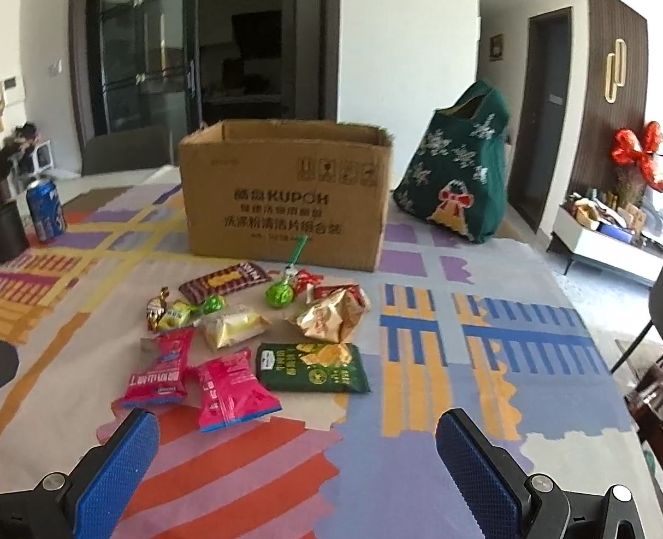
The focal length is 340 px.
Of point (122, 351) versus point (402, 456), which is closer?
point (402, 456)

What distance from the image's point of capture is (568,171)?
79.79 inches

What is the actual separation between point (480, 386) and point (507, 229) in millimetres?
397

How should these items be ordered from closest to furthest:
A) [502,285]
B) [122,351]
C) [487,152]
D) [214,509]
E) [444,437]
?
[444,437] → [214,509] → [122,351] → [502,285] → [487,152]

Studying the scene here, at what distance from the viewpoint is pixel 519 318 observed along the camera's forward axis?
1.118 ft

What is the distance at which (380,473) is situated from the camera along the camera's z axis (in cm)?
19.0

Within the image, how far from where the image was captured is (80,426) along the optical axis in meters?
0.184

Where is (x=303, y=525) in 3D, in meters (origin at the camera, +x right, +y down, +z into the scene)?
(-0.013, 0.148, 0.155)

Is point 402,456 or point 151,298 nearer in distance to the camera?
point 402,456

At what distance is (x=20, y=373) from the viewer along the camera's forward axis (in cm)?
21.0

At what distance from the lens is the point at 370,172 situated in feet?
1.071

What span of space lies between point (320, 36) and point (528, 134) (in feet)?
8.739

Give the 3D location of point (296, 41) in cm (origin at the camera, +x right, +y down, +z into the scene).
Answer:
(-14.3, -116.3, 141.6)

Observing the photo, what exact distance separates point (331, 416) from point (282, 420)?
0.116 feet

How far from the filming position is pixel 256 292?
34.7 centimetres

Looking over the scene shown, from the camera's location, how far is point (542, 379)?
0.265 metres

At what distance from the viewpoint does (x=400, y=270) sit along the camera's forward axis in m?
0.405

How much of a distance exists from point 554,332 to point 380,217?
0.240 metres

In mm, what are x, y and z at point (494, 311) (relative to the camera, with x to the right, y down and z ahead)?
(186, 42, 349)

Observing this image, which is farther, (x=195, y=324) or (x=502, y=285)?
(x=502, y=285)

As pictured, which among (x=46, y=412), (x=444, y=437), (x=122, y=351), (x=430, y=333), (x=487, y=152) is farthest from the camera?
(x=487, y=152)

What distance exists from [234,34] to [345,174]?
3745mm

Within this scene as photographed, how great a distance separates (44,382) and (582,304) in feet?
7.901
